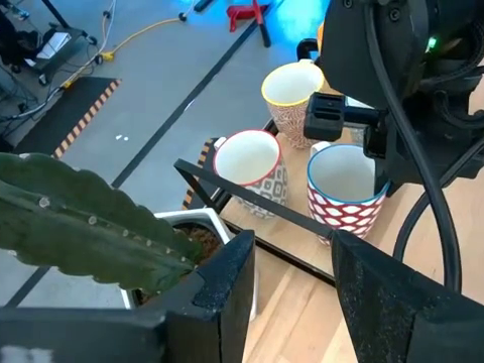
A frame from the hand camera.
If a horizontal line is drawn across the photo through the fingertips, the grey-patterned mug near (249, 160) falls above it.
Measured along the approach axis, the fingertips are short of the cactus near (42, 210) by 7.7 cm.
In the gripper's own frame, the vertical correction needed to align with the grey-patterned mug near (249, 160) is 5.8 cm down.
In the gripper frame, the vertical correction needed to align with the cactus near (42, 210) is 2.4 cm down.
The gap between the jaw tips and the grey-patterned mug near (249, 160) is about 31.3 cm.
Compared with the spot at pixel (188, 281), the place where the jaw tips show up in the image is higher.
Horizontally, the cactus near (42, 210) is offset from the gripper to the left.
